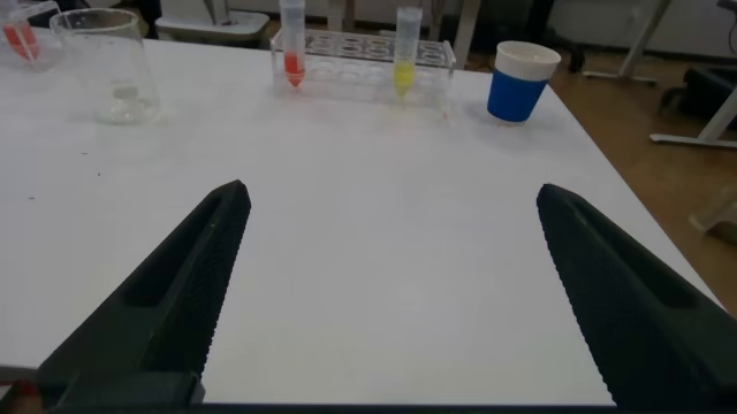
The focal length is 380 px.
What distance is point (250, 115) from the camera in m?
0.47

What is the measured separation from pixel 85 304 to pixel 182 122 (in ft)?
0.84

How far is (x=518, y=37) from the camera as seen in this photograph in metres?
2.86

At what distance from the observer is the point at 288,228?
13.14 inches

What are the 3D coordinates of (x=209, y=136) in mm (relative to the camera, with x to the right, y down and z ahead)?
(-181, -87, 432)

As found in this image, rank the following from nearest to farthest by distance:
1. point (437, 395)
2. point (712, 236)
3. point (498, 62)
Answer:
point (437, 395)
point (498, 62)
point (712, 236)

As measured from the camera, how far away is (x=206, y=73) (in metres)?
0.56

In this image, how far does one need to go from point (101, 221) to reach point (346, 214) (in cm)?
21.2

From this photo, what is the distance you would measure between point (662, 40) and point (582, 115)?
6.154 ft

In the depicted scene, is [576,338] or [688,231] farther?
[688,231]

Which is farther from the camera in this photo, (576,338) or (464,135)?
(464,135)

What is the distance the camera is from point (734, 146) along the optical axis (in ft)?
6.68

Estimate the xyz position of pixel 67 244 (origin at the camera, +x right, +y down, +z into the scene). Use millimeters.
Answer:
(-240, 27, 298)

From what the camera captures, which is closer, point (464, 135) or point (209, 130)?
point (209, 130)

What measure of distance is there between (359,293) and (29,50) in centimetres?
58.1

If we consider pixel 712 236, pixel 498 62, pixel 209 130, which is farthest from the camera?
pixel 712 236

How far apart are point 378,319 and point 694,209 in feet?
6.41

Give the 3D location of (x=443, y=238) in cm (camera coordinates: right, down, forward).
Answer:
(7.1, 2.5, 34.0)

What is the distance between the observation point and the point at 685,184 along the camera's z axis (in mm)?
1753

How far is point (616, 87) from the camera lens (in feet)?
8.65

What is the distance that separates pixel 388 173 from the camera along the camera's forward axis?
407mm

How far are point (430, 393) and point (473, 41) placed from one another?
10.629 feet

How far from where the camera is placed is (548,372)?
0.834 ft
